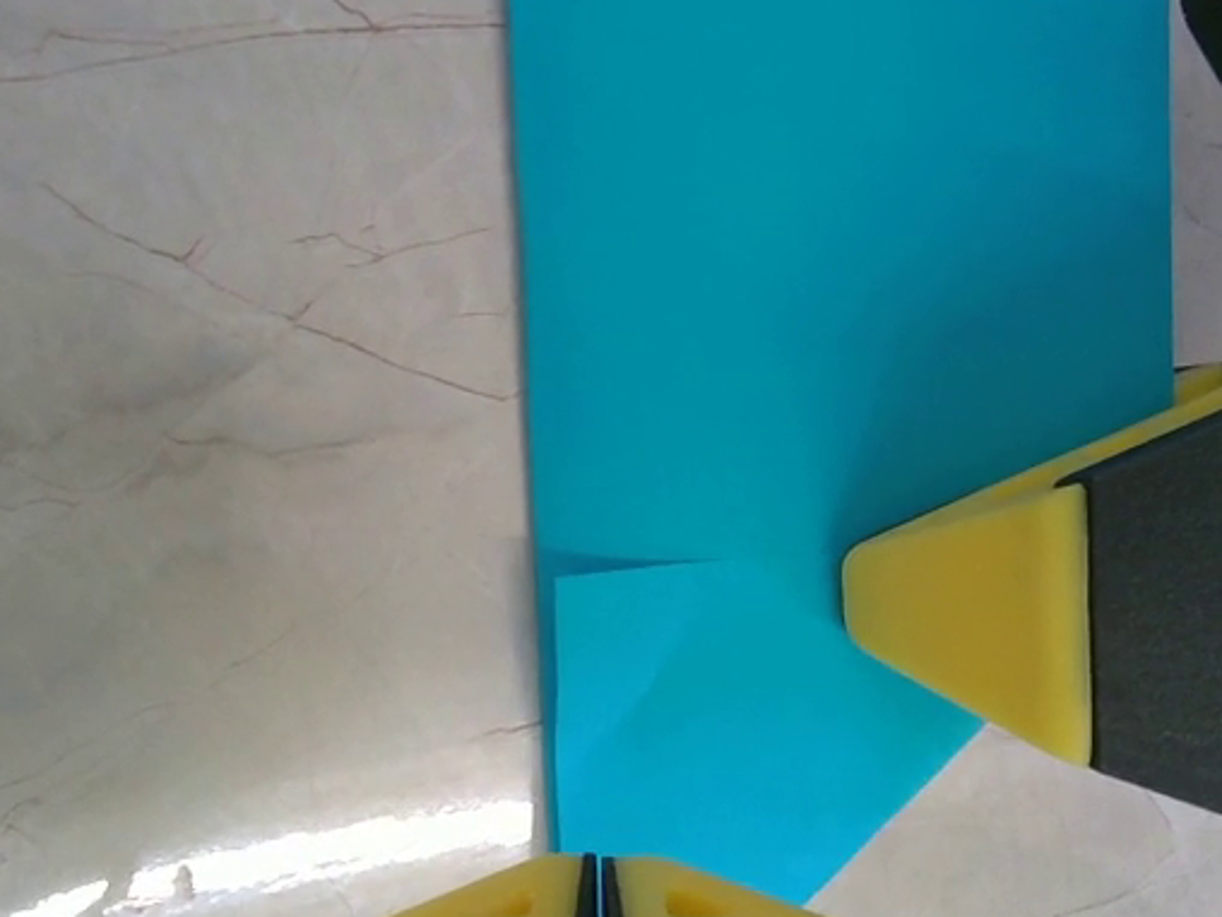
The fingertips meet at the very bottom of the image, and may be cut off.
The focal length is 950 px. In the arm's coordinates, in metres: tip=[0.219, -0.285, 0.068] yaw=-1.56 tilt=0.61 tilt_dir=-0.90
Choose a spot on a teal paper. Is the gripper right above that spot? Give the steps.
Teal paper: pixel (843, 208)
Spot straight below the gripper: (429, 760)
Error right in the image ≈ 0.071 m
Error up in the image ≈ 0.085 m
Image right, in the arm's axes = (cos(yaw), sin(yaw)) = (cos(-1.56), sin(-1.56)) = (0.011, -1.000)
Image up, in the arm's axes = (-sin(yaw), cos(yaw)) = (1.000, 0.011)
Move = error right × image right + error up × image up = 0.071 × (0.011, -1.000) + 0.085 × (1.000, 0.011) = (0.086, -0.070) m
New position = tip + move = (0.219, -0.285) + (0.086, -0.070) = (0.305, -0.355) m
Distance to move = √(0.086² + (-0.070)²) = 0.111 m
Lined up (within 0.02 m)? 0.111 ≥ 0.02, so no
